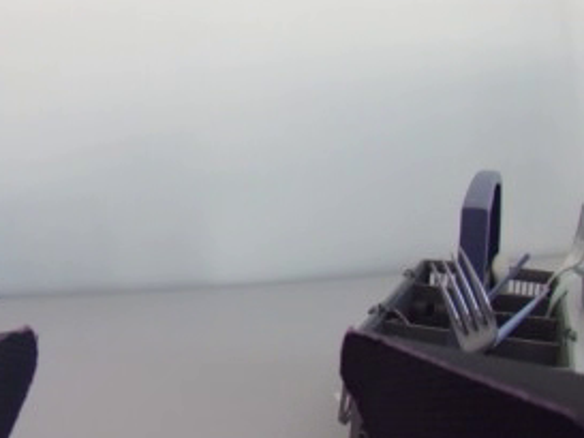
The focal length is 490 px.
Is the point at (x=214, y=319) or the point at (x=478, y=394) the nearer one?
The point at (x=478, y=394)
So how far away from us is the point at (x=208, y=50) in this picture? Round it.
~74 cm
the camera and the point at (x=439, y=216) less than 200 cm apart? Answer yes or no.
Yes
